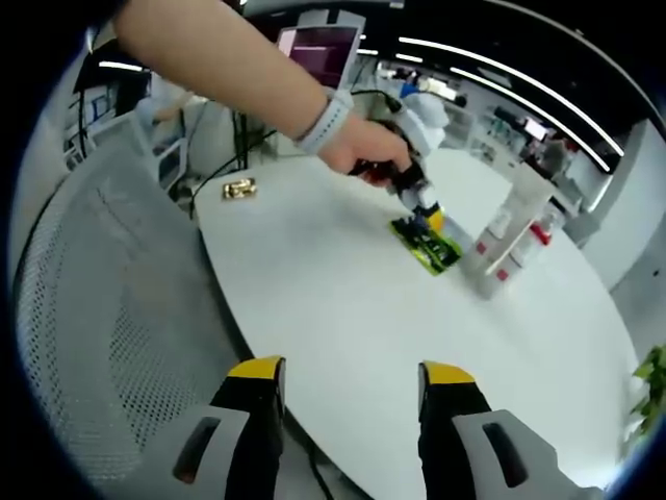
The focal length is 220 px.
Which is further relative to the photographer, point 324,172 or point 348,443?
point 324,172

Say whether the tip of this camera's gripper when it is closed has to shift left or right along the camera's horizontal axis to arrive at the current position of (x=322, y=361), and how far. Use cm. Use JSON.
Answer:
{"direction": "left", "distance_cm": 3.5}

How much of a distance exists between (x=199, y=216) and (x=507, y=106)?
5884 millimetres

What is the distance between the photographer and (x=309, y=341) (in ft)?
0.676

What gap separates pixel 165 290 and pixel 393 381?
0.872ft

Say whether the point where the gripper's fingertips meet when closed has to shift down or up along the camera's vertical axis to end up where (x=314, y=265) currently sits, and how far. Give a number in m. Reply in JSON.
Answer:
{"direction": "up", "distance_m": 0.050}

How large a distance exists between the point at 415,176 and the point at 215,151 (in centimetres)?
165.3

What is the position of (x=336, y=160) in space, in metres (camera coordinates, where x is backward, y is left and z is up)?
(-0.210, 0.011, 0.102)

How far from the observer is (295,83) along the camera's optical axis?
0.452 feet

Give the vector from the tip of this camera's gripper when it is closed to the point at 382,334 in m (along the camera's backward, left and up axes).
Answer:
(-0.097, -0.027, -0.024)

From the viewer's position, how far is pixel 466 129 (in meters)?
1.429

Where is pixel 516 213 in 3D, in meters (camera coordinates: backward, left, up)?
(-0.231, -0.232, 0.065)

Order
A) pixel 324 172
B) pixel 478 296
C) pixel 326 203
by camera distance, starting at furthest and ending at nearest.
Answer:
pixel 324 172, pixel 326 203, pixel 478 296

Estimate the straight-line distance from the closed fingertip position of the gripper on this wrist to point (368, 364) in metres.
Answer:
0.088

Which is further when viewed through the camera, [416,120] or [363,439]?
[416,120]

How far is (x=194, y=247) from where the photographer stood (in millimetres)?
252

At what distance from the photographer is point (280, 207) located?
0.332 metres

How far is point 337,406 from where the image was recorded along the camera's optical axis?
16.8 centimetres

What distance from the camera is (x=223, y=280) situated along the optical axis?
9.01 inches

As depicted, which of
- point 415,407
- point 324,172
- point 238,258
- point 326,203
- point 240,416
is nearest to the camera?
point 240,416

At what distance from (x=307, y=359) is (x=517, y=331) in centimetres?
30.8

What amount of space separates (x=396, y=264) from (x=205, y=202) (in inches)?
12.95

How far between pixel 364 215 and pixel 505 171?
7.512ft

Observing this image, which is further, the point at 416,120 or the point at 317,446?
the point at 416,120

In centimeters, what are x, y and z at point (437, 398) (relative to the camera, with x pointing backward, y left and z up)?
(-7.0, -3.6, -5.5)

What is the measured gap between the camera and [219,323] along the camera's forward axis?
20.0cm

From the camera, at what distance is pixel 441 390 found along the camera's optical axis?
0.247 ft
